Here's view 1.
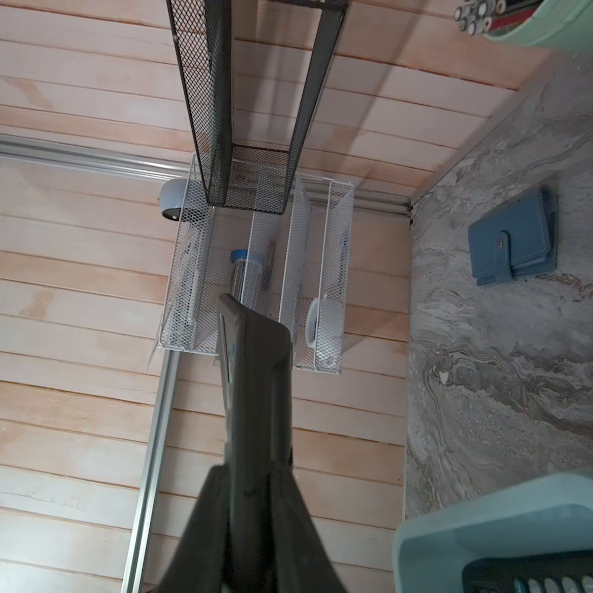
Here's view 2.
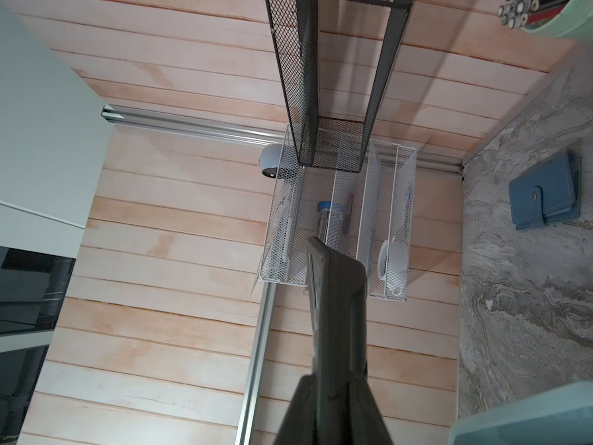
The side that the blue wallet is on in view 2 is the right.
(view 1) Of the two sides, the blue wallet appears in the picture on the right.
